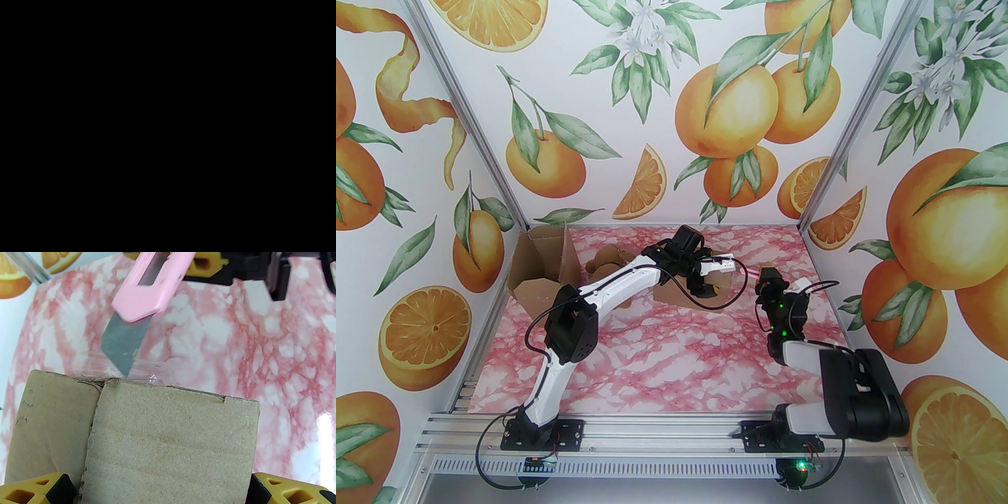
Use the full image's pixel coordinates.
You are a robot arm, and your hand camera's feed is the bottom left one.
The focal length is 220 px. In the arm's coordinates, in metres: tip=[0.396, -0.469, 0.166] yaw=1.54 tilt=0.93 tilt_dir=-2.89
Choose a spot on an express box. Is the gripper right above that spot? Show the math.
Express box: at (166, 455)
Spot straight below the gripper: (145, 481)
Offset right in the image ≈ 0.014 m
Offset up in the image ≈ 0.010 m
Image right, in the arm's axes = (cos(yaw), sin(yaw)) = (cos(1.54), sin(1.54)) = (0.031, 1.000)
Image up, in the arm's axes = (-sin(yaw), cos(yaw)) = (-1.000, 0.031)
Move = offset right · image right + offset up · image up = 0.014 · (0.031, 1.000) + 0.010 · (-1.000, 0.031) = (-0.010, 0.014) m
Target = tip + move = (0.396, -0.469) + (-0.010, 0.014) = (0.386, -0.455) m
Length of the move = √((-0.010)² + 0.014²) = 0.017 m
Lined up (within 0.02 m)? 0.017 < 0.02, so yes
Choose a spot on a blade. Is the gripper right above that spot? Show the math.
Blade: at (121, 347)
Spot straight below the gripper: (145, 481)
Offset right in the image ≈ 0.002 m
Offset up in the image ≈ 0.049 m
Image right, in the arm's axes = (cos(yaw), sin(yaw)) = (cos(1.54), sin(1.54)) = (0.031, 1.000)
Image up, in the arm's axes = (-sin(yaw), cos(yaw)) = (-1.000, 0.031)
Move = offset right · image right + offset up · image up = 0.002 · (0.031, 1.000) + 0.049 · (-1.000, 0.031) = (-0.049, 0.004) m
Target = tip + move = (0.396, -0.469) + (-0.049, 0.004) = (0.347, -0.465) m
Length of the move = √((-0.049)² + 0.004²) = 0.049 m
Lined up (within 0.02 m)? 0.049 ≥ 0.02, so no
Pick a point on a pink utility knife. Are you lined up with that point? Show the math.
Pink utility knife: at (154, 280)
Spot straight below the gripper: (145, 481)
Offset right in the image ≈ 0.016 m
Offset up in the image ≈ 0.080 m
Image right, in the arm's axes = (cos(yaw), sin(yaw)) = (cos(1.54), sin(1.54)) = (0.031, 1.000)
Image up, in the arm's axes = (-sin(yaw), cos(yaw)) = (-1.000, 0.031)
Move = offset right · image right + offset up · image up = 0.016 · (0.031, 1.000) + 0.080 · (-1.000, 0.031) = (-0.080, 0.018) m
Target = tip + move = (0.396, -0.469) + (-0.080, 0.018) = (0.316, -0.451) m
Length of the move = √((-0.080)² + 0.018²) = 0.082 m
Lined up (within 0.02 m)? 0.082 ≥ 0.02, so no
